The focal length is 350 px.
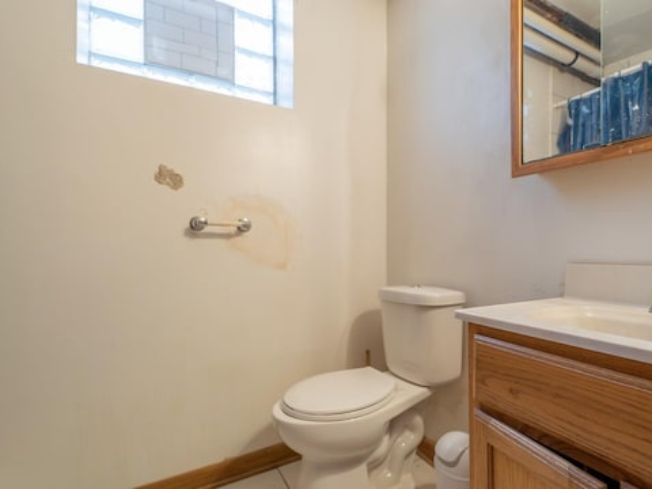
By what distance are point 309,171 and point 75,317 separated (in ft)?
3.32

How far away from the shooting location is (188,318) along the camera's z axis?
139cm

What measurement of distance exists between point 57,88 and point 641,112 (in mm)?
1693

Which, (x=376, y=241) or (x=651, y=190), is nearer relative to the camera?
(x=651, y=190)

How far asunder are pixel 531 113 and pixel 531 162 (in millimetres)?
159

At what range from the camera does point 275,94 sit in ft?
5.41

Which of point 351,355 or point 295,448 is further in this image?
point 351,355

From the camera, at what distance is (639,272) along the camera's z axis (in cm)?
79

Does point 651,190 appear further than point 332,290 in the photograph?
No

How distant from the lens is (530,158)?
1.02 m

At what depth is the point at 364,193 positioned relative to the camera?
1736mm

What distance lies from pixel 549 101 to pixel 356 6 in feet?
3.76

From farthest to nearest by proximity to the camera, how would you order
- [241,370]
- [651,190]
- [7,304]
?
[241,370], [7,304], [651,190]

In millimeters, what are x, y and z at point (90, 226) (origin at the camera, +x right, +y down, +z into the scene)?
(-785, -62, 1259)

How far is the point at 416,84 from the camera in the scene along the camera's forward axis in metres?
1.58

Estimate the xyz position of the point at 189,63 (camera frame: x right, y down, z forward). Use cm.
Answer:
(-55, -74, 148)

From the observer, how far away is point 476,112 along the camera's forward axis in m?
1.26

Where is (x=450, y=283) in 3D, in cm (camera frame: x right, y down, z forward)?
(51, 16, 137)

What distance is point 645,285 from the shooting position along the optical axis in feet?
2.56

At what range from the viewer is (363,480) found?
115cm

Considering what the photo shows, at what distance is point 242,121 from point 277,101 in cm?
26

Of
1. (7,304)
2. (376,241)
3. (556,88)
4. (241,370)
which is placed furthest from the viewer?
(376,241)

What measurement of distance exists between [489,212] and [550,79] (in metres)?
0.45
